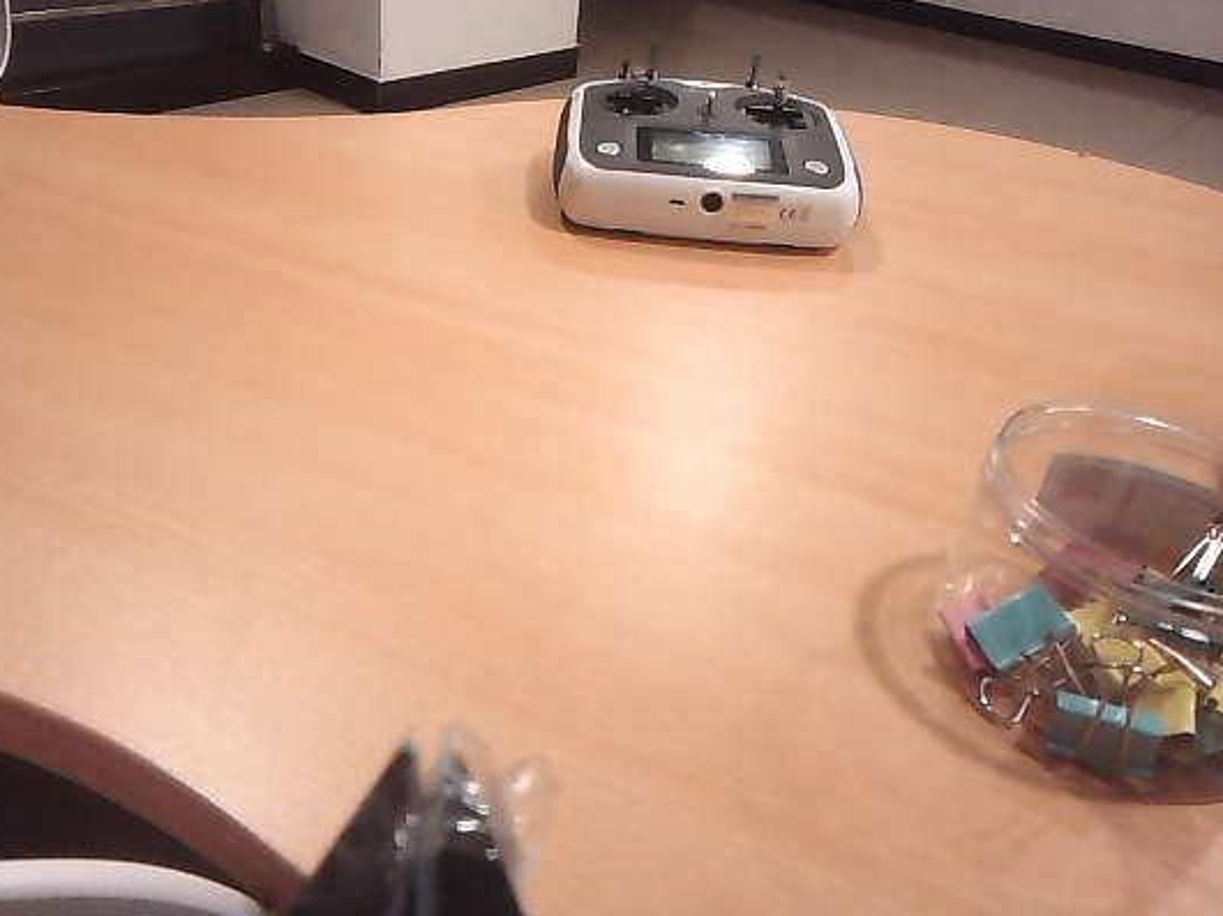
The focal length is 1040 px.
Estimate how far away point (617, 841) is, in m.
0.258
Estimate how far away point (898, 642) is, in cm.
32.6
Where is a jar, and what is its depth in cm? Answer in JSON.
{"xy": [1090, 610], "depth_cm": 28.0}
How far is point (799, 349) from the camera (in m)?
0.493
